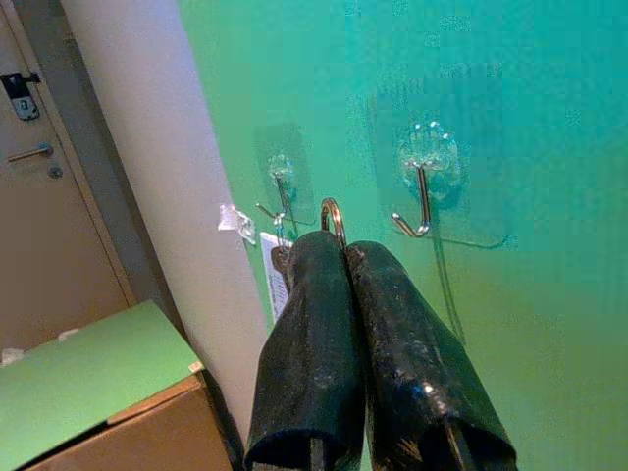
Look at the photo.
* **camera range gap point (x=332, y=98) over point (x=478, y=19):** 6.2 centimeters
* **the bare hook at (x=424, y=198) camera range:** 14.4 centimeters
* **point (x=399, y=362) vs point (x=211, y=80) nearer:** point (x=399, y=362)
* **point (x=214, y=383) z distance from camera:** 81.7 centimeters
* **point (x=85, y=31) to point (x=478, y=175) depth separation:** 55.9 centimeters
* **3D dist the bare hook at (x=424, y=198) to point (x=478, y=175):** 2.4 centimeters
